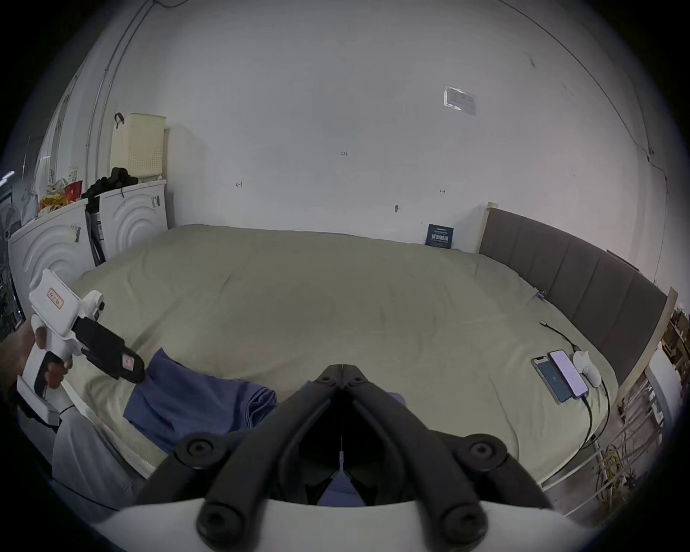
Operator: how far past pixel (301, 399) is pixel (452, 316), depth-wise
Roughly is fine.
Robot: 401 mm
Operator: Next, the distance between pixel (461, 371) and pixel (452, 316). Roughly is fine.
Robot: 181 mm
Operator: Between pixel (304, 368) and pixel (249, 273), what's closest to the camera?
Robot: Pixel (304, 368)
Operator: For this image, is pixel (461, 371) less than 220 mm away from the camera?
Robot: No
